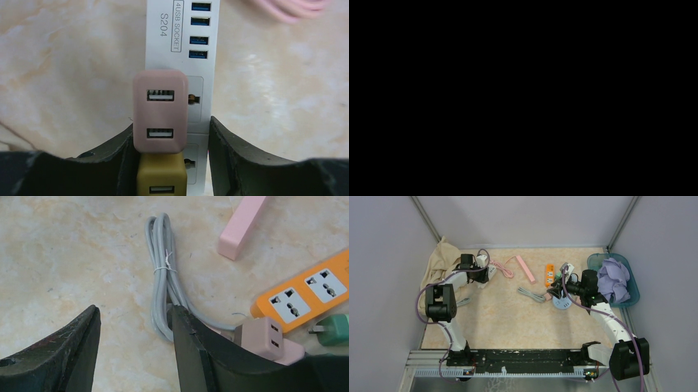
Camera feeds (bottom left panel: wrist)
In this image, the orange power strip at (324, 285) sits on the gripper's right.
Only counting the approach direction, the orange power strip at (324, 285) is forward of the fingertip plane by 10.8 cm.
